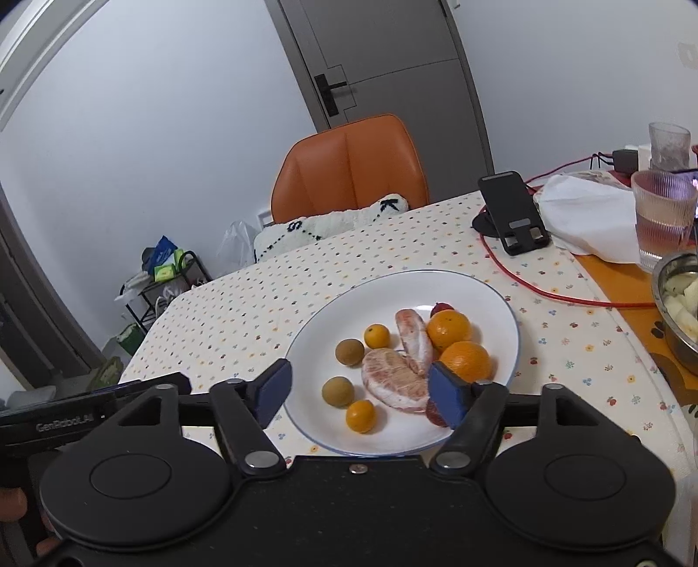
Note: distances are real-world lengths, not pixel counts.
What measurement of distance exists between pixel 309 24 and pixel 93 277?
2349mm

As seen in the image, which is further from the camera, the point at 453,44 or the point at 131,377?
the point at 453,44

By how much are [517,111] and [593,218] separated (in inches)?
46.87

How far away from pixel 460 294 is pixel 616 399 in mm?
178

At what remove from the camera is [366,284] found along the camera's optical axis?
35.2cm

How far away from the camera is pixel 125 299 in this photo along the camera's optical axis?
5.767 feet

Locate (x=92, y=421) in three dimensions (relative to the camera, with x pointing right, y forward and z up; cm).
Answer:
(-14.0, 11.8, -7.0)

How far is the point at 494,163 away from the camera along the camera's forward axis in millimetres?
1645

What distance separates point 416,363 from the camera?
0.258 metres

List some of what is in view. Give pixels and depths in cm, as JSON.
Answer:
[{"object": "oranges", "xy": [465, 362], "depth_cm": 22.0}, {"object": "white plate", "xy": [493, 297], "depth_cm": 27.2}]

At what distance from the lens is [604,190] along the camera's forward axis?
0.285 m

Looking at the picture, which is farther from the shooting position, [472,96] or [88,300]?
[88,300]

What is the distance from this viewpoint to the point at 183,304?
0.599 meters

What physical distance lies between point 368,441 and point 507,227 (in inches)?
11.95

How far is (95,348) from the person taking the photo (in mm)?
2104

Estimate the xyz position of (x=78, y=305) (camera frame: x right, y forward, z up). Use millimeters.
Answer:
(-2404, 2021, -142)

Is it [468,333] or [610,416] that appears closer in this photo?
[610,416]

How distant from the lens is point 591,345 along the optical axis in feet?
0.740
